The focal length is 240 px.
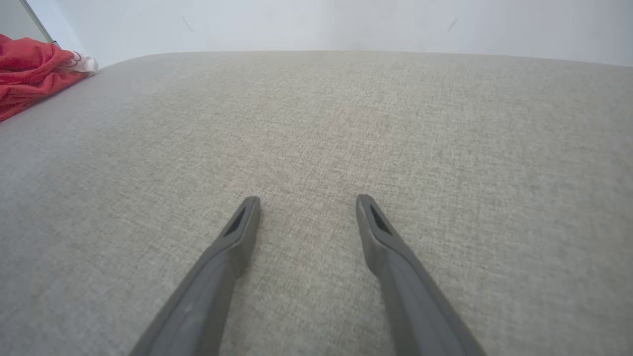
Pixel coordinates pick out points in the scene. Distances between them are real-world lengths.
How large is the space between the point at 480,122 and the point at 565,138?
0.118ft

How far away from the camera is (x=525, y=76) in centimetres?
15.9

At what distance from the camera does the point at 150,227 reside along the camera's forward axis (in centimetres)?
10.6

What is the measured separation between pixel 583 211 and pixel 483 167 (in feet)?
0.114

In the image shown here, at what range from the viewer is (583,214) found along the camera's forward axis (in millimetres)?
80

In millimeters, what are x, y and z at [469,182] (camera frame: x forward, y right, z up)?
(96, 61, -2)

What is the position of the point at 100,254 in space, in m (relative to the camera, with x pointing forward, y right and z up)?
(0.101, -0.093, -0.034)

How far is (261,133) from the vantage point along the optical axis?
0.470 feet

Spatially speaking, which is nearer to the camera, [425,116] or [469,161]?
[469,161]

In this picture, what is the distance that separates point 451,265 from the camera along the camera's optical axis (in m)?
0.076

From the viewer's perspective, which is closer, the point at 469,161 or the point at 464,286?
the point at 464,286

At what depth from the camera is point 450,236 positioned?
8.2cm

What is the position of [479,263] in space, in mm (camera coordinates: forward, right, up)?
(74, 51, -27)

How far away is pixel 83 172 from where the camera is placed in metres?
0.142

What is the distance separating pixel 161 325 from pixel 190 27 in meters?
0.695

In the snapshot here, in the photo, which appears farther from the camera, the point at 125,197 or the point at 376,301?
the point at 125,197

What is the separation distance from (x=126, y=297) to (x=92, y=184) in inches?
3.26

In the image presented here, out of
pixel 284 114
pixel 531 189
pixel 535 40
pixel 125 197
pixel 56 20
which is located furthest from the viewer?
pixel 56 20

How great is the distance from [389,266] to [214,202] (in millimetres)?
79

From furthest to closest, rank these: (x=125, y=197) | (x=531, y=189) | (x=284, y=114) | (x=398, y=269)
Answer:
(x=284, y=114) > (x=125, y=197) > (x=531, y=189) > (x=398, y=269)

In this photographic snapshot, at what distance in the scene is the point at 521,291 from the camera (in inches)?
2.65

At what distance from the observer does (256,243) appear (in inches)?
3.62
